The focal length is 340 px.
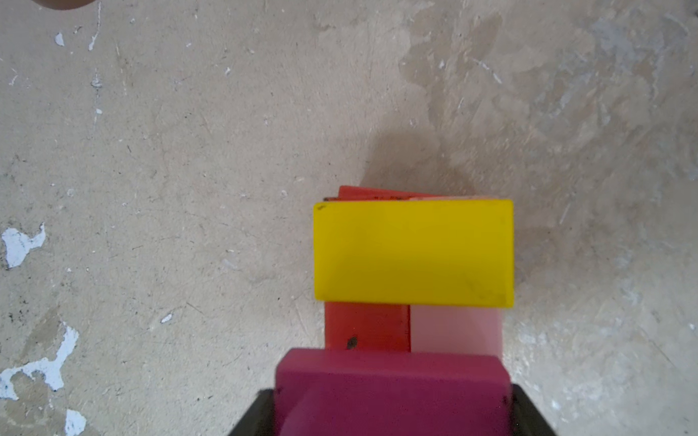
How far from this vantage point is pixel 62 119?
8.20 inches

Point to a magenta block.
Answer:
[392, 434]

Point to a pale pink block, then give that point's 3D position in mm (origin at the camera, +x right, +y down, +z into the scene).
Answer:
(456, 331), at (35, 34, 106)

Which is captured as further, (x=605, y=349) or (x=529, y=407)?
(x=605, y=349)

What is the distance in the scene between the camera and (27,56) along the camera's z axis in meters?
0.22

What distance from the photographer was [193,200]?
18.5 centimetres

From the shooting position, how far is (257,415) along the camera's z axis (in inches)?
3.31

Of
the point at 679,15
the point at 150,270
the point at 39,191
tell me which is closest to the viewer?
the point at 679,15

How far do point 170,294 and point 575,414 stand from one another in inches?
7.80

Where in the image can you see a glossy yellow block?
[414, 253]

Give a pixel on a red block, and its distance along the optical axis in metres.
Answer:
(366,328), 0.114 metres

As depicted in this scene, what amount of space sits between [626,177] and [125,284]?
0.811 feet

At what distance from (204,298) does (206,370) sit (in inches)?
1.33

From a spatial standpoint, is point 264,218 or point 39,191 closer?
point 264,218

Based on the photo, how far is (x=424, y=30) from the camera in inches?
6.13

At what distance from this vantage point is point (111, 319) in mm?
196

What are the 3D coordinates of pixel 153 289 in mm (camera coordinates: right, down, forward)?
(-100, 35, 190)

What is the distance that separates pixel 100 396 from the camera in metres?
0.20

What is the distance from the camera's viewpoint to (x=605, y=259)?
13.3cm

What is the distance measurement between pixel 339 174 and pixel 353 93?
0.121 feet

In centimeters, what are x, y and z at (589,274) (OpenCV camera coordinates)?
(10.2, 2.2, 13.5)
